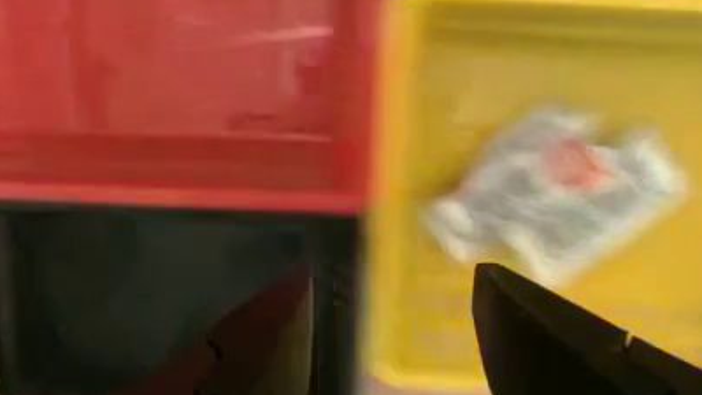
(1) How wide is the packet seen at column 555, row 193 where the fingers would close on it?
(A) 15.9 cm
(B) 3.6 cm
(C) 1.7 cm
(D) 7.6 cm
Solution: (D)
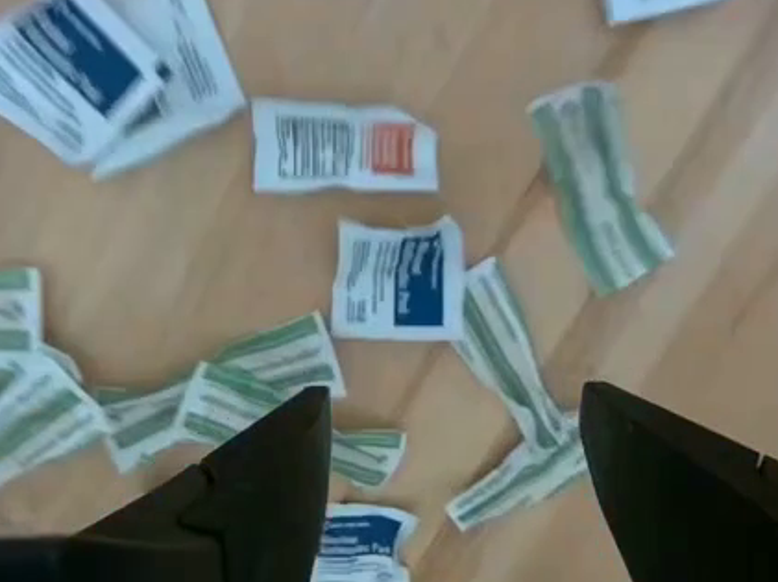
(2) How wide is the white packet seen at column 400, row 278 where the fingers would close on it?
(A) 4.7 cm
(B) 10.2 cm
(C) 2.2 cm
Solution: (A)
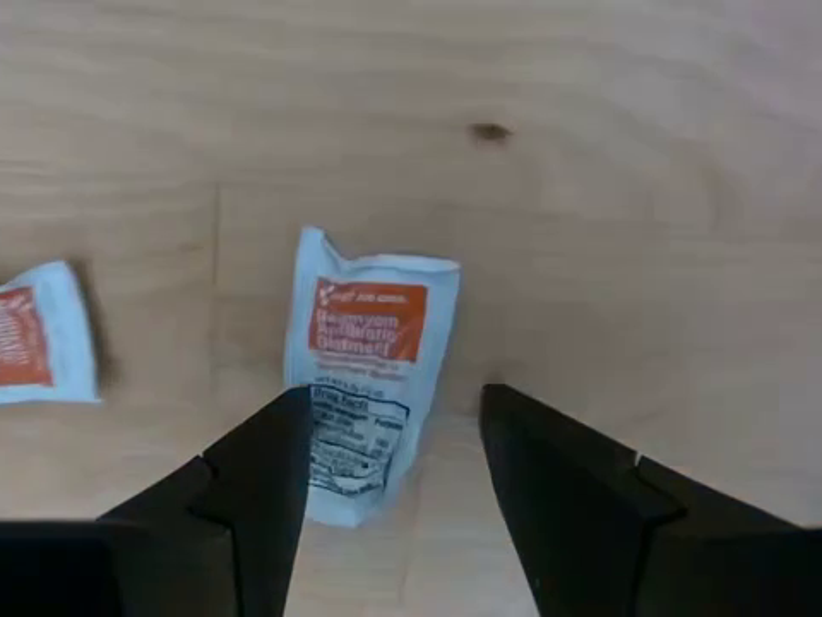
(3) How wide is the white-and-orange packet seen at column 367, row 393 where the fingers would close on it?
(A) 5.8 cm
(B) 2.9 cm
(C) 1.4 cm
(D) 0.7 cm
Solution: (B)
